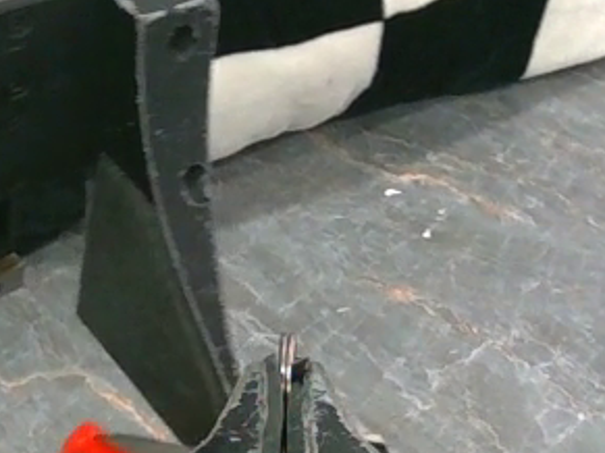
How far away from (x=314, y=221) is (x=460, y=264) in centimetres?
10.1

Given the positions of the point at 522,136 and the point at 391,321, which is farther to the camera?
the point at 522,136

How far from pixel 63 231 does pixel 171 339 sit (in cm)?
41.5

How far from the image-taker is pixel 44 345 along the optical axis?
0.531m

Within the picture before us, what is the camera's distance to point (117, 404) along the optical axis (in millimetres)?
495

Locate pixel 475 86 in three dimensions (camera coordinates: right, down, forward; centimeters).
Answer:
(13.0, -10.5, 68.7)

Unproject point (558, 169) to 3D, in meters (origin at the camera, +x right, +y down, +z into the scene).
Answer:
(0.177, -0.039, 0.626)

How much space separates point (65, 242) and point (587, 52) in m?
0.412

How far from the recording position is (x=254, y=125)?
1.924ft

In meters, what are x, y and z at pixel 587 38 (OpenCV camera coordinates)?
(0.214, -0.140, 0.685)

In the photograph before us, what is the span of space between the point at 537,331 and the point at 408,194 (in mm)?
141

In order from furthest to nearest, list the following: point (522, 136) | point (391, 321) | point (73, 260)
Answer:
point (522, 136), point (73, 260), point (391, 321)

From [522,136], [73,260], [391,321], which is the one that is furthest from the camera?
[522,136]

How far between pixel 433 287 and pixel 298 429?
44.5 cm

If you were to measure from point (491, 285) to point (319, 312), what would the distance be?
0.107 meters

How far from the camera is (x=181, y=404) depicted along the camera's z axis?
218 mm

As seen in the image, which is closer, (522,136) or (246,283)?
(246,283)

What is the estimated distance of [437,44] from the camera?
2.042ft

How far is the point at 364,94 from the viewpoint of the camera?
2.063ft

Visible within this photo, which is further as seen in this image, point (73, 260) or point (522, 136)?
point (522, 136)

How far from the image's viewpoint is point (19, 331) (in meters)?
0.540

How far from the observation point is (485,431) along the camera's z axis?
1.543 feet

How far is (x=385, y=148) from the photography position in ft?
2.144
